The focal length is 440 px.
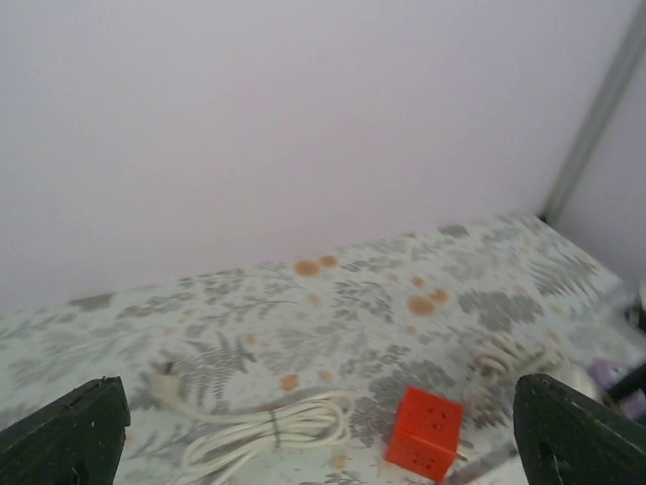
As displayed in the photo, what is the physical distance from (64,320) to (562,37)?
0.810 metres

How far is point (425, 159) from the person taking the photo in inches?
27.19

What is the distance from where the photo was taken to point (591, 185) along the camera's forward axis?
32.54 inches

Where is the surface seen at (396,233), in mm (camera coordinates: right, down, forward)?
(128, -15, 773)

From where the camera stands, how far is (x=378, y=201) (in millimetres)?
706

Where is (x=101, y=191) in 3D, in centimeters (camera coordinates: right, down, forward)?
(-26.2, -6.0, 50.6)

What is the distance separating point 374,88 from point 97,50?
0.330 meters

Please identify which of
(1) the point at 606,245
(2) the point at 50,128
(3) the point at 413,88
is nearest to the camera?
(2) the point at 50,128

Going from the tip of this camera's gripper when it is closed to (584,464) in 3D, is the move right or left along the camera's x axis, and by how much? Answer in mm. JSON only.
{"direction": "right", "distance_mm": 44}

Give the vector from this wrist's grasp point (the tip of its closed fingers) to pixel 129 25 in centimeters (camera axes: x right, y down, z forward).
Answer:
(-18.8, -24.6, 32.2)

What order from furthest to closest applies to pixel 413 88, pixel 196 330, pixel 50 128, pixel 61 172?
pixel 413 88, pixel 196 330, pixel 61 172, pixel 50 128

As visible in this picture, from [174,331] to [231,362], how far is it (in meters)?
0.091

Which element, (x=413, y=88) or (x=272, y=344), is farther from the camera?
(x=413, y=88)

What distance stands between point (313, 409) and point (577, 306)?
1.534ft

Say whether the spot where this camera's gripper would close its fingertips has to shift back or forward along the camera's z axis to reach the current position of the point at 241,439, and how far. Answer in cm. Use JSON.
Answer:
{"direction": "forward", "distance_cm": 33.7}

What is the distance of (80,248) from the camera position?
0.539 meters

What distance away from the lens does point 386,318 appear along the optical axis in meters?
0.616

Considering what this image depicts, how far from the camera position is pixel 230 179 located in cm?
57.0

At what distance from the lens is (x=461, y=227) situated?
0.821 m

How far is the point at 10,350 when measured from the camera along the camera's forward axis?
19.99 inches

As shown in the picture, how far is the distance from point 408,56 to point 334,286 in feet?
1.092

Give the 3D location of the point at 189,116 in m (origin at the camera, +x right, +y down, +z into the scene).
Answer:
(-0.154, -0.144, 0.497)

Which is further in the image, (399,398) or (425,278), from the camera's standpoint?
(425,278)

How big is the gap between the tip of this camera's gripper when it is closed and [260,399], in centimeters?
42.9

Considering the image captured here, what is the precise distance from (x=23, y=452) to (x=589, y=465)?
88 mm

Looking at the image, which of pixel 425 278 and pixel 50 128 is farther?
pixel 425 278

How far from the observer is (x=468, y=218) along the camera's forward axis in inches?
32.75
